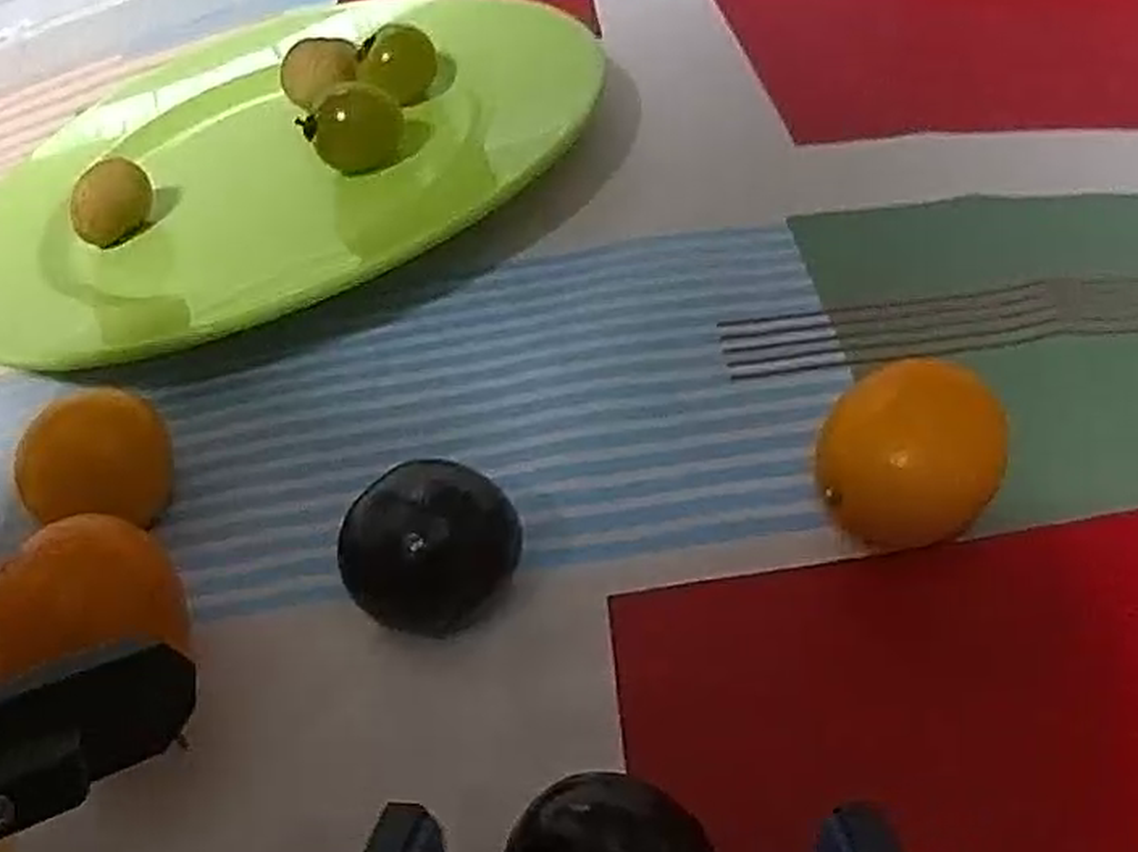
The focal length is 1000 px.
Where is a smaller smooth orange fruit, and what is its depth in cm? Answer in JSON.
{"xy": [911, 451], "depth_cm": 15.3}
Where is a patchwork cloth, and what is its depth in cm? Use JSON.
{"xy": [1098, 741], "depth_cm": 14.3}
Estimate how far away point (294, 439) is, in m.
0.206
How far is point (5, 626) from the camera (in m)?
0.140
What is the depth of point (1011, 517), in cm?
17.2
